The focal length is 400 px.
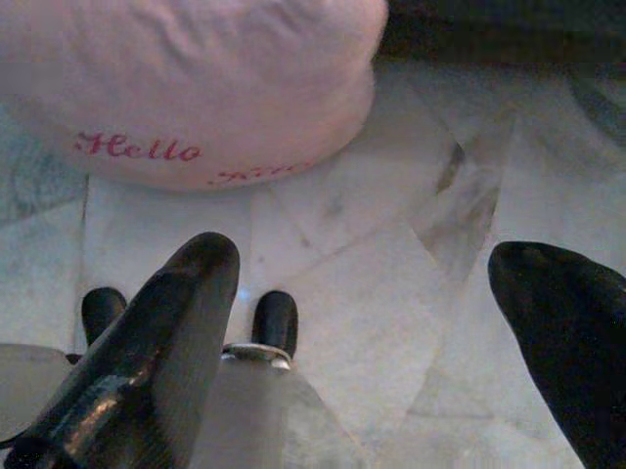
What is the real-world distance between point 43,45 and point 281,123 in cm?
21.7

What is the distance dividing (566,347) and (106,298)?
2.086ft

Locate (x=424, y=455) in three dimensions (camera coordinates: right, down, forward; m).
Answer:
(0.176, 0.354, 0.619)

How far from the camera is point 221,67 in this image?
0.35m

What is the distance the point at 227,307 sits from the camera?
0.312ft

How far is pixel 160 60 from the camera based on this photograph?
13.73 inches

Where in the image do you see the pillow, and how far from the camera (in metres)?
(185, 89), 0.367 metres

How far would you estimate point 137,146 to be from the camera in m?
0.43

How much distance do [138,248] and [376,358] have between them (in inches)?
16.42

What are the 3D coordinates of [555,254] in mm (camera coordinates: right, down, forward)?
(51, 5, 82)

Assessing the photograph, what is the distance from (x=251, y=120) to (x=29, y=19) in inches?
7.73

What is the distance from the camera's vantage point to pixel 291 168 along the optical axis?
0.54 meters

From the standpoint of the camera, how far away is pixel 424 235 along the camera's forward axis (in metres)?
0.66

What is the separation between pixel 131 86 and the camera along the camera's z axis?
362 mm

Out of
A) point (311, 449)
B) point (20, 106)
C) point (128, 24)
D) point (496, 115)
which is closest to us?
point (128, 24)

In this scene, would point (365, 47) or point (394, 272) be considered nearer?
point (365, 47)

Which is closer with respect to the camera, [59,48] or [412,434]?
[59,48]

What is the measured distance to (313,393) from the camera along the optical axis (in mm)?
619
